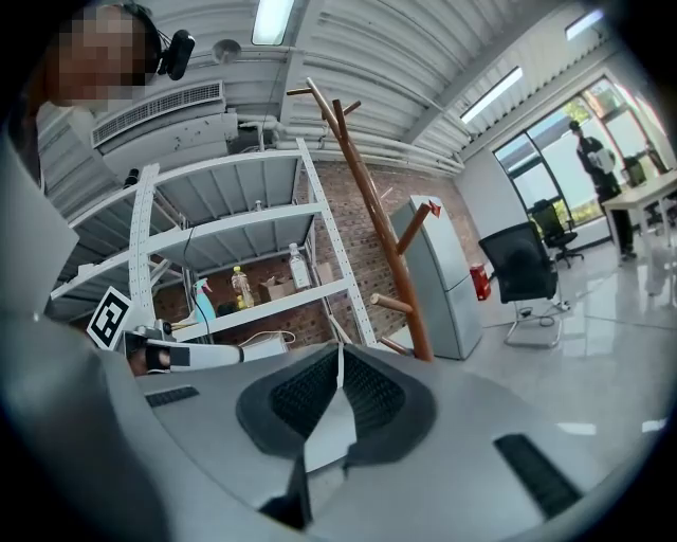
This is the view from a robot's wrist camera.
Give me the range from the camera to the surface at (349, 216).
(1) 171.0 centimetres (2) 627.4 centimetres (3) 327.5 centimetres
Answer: 1
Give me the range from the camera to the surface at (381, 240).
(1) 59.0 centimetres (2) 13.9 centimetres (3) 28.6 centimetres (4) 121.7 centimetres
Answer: 3
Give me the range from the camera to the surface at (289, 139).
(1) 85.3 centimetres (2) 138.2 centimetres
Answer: 2
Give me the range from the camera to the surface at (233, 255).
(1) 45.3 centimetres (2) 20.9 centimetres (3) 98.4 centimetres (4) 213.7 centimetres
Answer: 3
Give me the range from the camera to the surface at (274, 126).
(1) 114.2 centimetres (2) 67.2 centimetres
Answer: 1
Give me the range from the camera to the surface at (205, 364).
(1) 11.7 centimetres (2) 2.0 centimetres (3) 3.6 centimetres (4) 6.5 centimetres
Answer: 1
